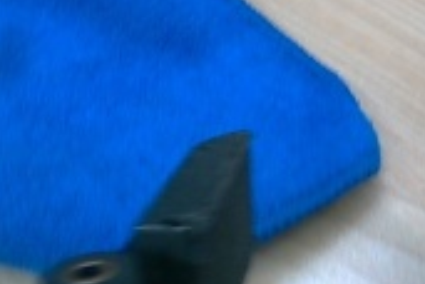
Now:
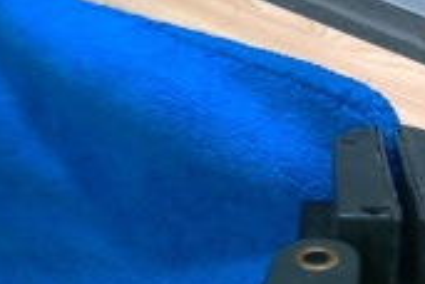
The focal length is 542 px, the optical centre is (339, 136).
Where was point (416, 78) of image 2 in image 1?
out of view
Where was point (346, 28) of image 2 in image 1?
out of view
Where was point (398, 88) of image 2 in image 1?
out of view
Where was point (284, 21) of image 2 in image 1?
out of view
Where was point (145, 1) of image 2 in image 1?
out of view
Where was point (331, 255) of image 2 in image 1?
on the gripper
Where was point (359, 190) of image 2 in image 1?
on the gripper
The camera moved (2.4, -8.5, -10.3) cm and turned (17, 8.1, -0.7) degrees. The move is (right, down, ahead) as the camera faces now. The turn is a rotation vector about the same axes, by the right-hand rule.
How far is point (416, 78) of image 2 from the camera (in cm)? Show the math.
Same point in image 1: out of view, so can't triangulate
Depth by eye ≈ 48.0 cm
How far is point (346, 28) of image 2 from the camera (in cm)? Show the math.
Same point in image 1: out of view, so can't triangulate
Depth by eye ≈ 167.6 cm
